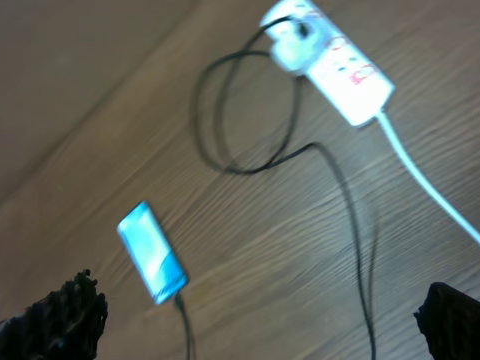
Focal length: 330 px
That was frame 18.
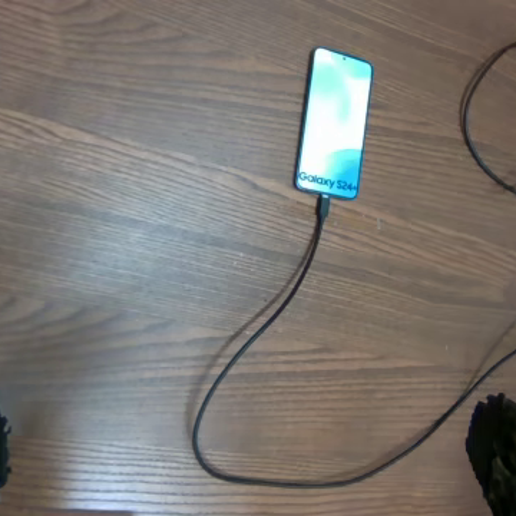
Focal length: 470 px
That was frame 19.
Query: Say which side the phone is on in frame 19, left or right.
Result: right
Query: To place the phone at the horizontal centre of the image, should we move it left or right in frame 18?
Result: right
